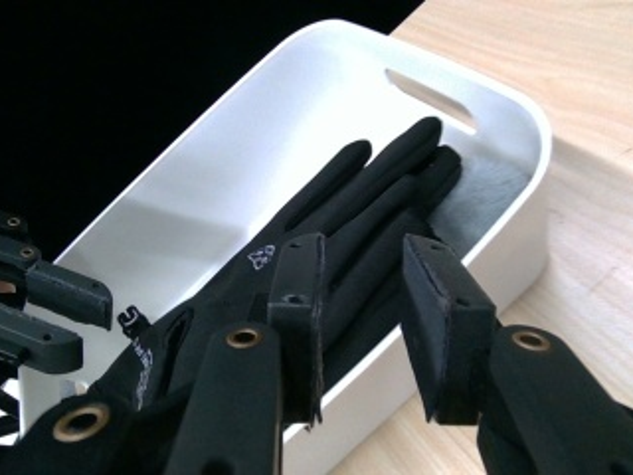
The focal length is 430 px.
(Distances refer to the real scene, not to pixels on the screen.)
Prompt: How far would I have to move to get from pixel [299, 101] to pixel [394, 373] in a straight line?
Response: roughly 0.201 m

Prompt: Camera-to-pixel [436, 50] range?
Response: roughly 0.351 m

Prompt: Range to pixel [299, 101]?
Response: roughly 0.301 m

Prompt: How far back from the lens is pixel [394, 373]?
Response: roughly 0.173 m

Prompt: Quick one: depth of pixel [0, 232]?
Response: roughly 0.205 m

Prompt: Next: pixel [240, 121] or pixel [327, 155], which is closer to the camera?
Response: pixel [240, 121]

Prompt: Work out how far pixel [268, 131] is from the camera's viewpoint.
Response: roughly 0.303 m

